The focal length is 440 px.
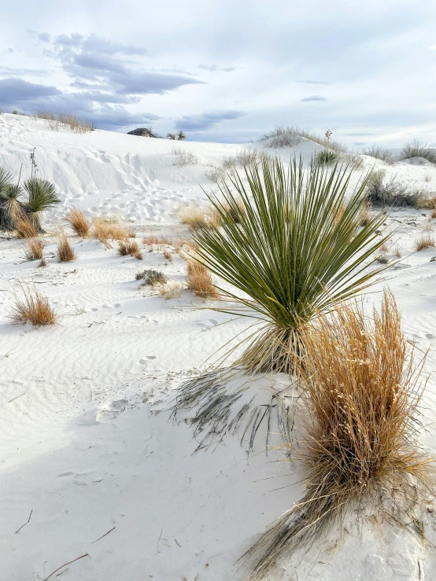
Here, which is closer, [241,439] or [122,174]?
[241,439]

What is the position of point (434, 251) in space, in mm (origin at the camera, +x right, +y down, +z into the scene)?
(4632, -824, 9297)

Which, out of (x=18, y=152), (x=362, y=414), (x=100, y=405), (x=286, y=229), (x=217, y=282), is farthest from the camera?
(x=18, y=152)

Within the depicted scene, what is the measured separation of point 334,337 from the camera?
219 cm

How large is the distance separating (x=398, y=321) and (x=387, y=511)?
2.81ft

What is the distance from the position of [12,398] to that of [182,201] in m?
12.5

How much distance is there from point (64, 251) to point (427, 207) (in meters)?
11.1

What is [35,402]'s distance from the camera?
13.3 feet

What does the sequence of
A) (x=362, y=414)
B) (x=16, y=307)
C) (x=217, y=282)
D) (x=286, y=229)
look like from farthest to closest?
(x=217, y=282), (x=16, y=307), (x=286, y=229), (x=362, y=414)

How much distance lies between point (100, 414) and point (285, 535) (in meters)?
2.12

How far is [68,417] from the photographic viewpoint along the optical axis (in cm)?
372

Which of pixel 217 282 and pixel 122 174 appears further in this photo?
pixel 122 174

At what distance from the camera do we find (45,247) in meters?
10.6

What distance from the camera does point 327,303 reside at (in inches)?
118

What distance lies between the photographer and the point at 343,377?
1960mm

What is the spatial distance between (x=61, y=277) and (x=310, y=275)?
6.52 meters

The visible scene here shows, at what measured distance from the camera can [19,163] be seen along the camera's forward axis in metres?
17.3

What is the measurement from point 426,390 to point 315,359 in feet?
4.47

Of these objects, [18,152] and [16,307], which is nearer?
[16,307]

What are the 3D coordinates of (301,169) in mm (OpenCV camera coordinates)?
(545, -796, 2859)

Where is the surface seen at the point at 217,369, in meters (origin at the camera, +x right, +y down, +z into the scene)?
(0.00, 0.65, 3.55)

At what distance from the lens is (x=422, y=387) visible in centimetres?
315

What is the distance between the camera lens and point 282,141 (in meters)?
25.4
